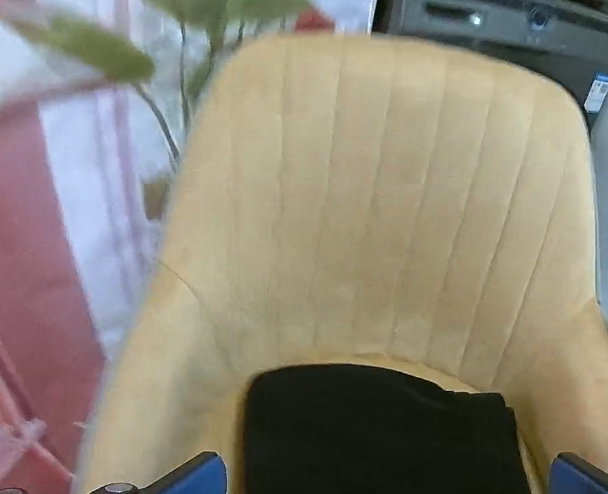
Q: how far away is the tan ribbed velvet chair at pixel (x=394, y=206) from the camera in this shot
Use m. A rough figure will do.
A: 0.44 m
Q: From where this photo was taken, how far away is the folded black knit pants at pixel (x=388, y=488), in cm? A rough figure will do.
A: 42 cm
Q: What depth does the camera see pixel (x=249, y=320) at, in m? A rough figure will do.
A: 0.48 m
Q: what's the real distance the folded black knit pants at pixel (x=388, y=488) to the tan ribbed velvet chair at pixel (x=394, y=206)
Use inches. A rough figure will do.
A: 10 in
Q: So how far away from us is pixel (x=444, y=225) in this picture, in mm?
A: 453 mm
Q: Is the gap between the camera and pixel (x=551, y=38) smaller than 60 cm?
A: nope
